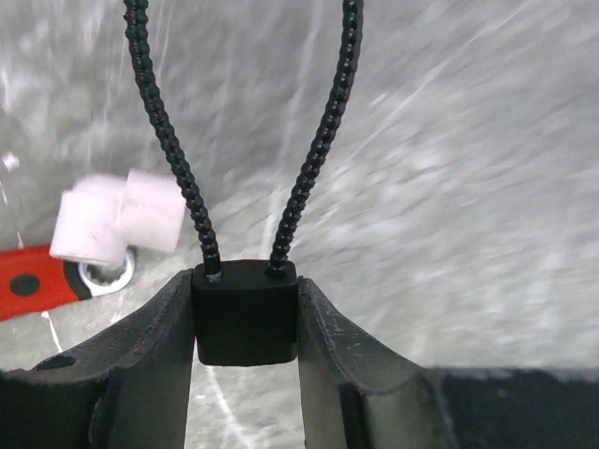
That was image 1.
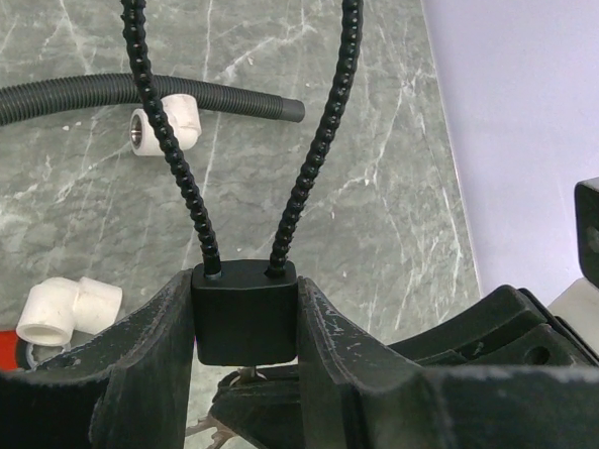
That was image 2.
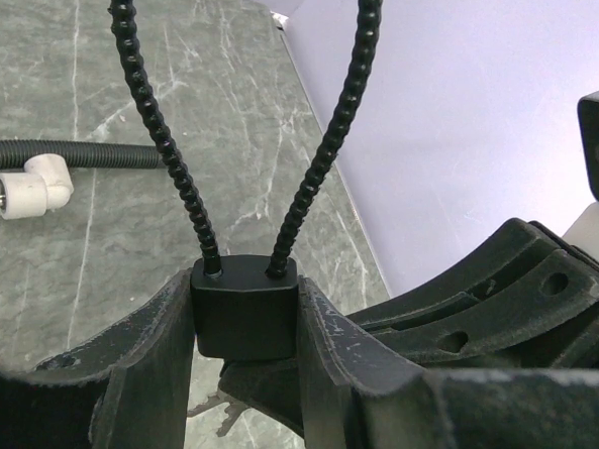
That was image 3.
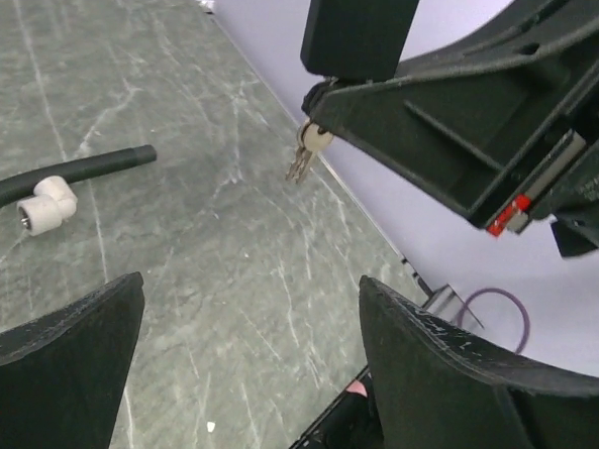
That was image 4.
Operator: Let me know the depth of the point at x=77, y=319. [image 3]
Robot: Depth: 14.0 inches.
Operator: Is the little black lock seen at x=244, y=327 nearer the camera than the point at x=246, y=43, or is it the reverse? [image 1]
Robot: It's the little black lock seen at x=244, y=327.
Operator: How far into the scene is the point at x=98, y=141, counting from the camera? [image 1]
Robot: Approximately 8.6 inches.
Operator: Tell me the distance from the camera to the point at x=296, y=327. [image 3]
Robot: It's about 5.4 inches away.
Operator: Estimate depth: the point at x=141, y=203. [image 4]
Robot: Close to 20.9 inches.
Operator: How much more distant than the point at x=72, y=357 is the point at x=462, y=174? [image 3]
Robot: By about 21.8 inches.
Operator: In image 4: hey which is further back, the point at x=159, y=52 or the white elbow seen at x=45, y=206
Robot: The point at x=159, y=52.
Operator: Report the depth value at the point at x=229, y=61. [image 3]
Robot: It's about 24.9 inches away.
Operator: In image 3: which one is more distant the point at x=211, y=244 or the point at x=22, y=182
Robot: The point at x=22, y=182.
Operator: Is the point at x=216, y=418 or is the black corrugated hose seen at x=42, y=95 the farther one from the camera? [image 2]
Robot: The black corrugated hose seen at x=42, y=95, I'd say.
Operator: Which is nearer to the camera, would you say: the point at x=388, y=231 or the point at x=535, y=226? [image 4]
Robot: I'd say the point at x=535, y=226.
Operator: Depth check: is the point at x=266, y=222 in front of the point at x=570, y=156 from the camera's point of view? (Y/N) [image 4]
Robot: N
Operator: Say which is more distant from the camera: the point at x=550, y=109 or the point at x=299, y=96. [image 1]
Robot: That would be the point at x=550, y=109.
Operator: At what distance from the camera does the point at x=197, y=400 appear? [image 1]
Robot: The point at x=197, y=400 sits about 10.7 inches away.
